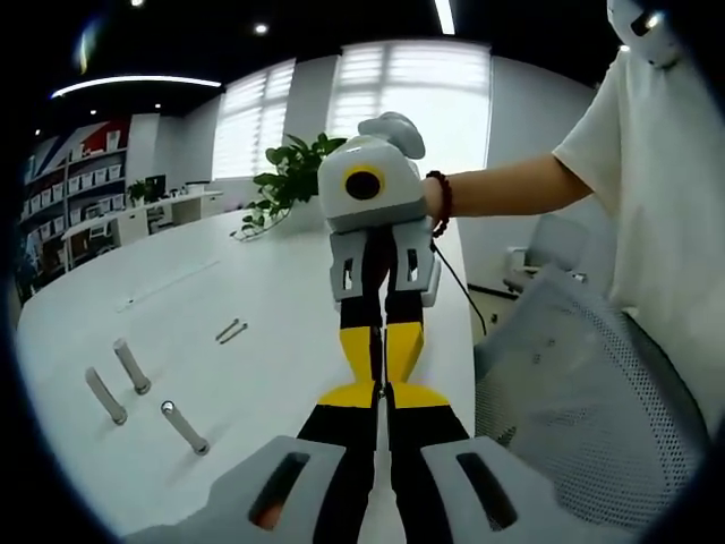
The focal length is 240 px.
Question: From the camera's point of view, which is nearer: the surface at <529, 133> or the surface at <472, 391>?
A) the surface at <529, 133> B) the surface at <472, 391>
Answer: B)

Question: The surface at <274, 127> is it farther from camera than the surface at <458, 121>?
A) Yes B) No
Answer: A)

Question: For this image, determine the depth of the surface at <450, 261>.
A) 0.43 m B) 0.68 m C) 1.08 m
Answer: B)

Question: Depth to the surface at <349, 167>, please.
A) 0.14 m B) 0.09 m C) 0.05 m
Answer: A)

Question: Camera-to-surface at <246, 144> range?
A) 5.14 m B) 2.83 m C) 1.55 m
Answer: B)

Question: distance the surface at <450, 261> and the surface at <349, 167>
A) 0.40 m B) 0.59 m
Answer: B)

